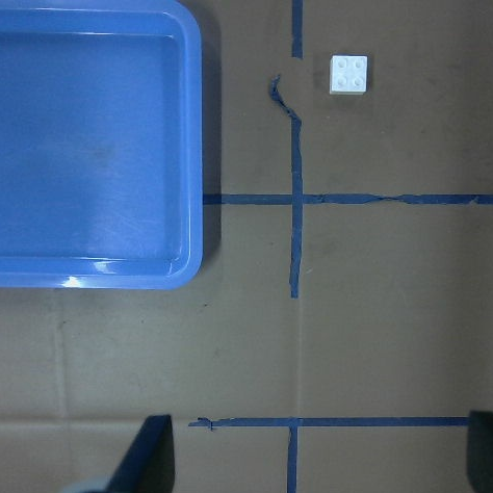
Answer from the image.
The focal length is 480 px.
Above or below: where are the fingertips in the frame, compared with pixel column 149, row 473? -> Above
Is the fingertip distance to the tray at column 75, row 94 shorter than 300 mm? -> Nope
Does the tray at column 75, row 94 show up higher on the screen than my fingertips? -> Yep
